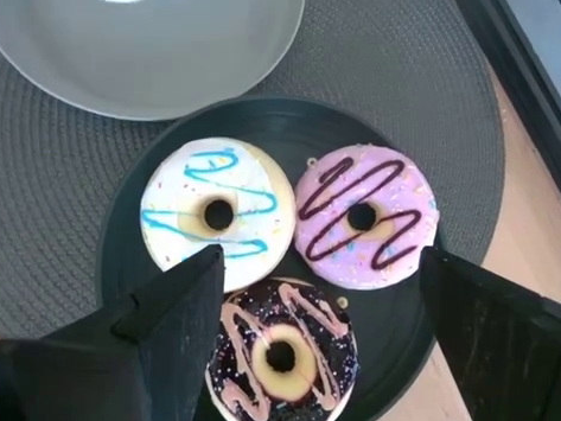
<question>Which of these two is farther away from the gripper's fingertips: the dark plate at pixel (298, 128) or the white donut at pixel (221, 172)?</question>
<answer>the dark plate</answer>
<question>Getting the white donut at pixel (221, 172) to the pink donut at pixel (363, 184) means moving it which way on screen, right or left?</question>
<answer>right</answer>
<question>Seen in this image, does the chocolate donut at pixel (281, 369) lie right or left of the gripper?</question>
<answer>left</answer>
<question>Which vertical direction in the frame gets the pink donut at pixel (363, 184) over to the chocolate donut at pixel (281, 369)?</question>
<answer>down</answer>
<question>Does forward motion of 1.1 inches put the gripper's fingertips on the far side of the point level with the chocolate donut at pixel (281, 369)? (yes/no)</question>
<answer>no</answer>
